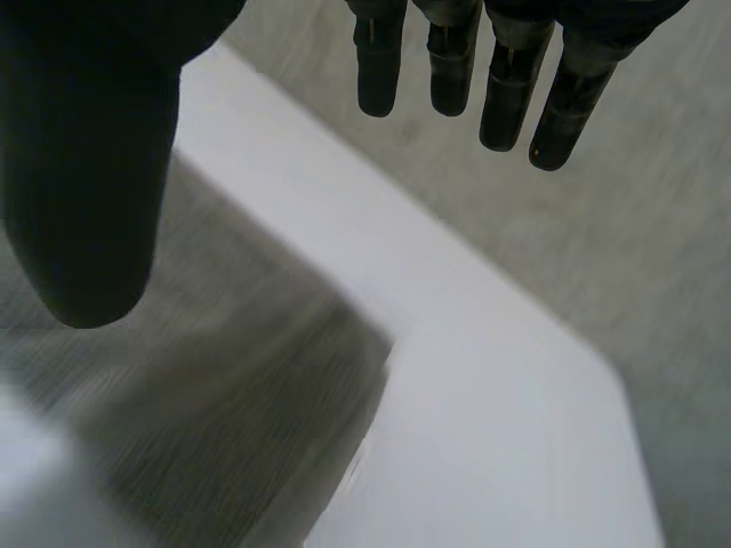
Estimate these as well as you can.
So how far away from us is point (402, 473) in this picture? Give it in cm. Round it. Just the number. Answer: 27
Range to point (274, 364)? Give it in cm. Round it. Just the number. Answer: 28
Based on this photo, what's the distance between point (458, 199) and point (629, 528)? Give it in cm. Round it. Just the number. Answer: 42
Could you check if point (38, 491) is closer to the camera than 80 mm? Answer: no
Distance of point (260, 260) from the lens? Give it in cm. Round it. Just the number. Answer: 35
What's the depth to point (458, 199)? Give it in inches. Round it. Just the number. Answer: 25
